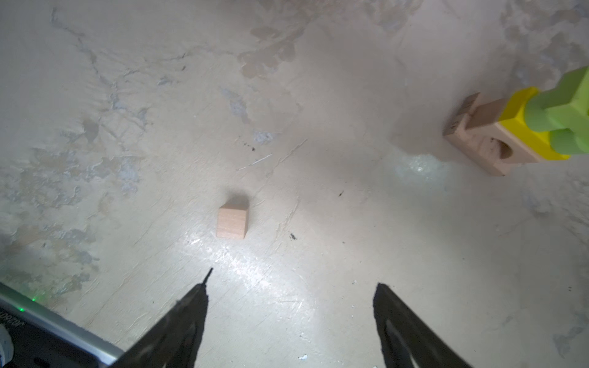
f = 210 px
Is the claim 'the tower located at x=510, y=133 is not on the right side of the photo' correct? No
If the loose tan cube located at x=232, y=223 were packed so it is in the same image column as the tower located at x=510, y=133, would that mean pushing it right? Yes
